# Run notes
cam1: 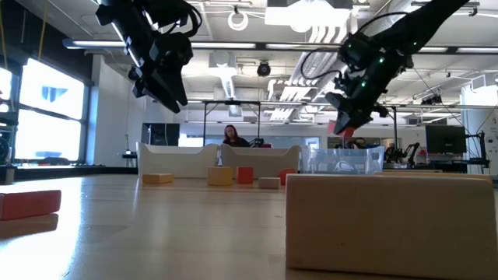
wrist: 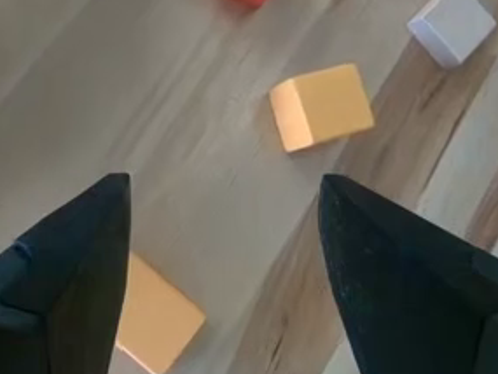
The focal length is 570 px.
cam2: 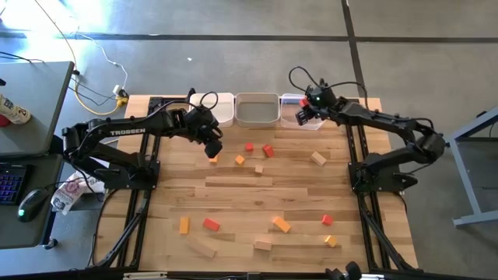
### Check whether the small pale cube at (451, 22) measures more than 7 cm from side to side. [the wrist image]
No.

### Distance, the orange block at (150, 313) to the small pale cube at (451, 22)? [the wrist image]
My estimate is 19.6 cm.

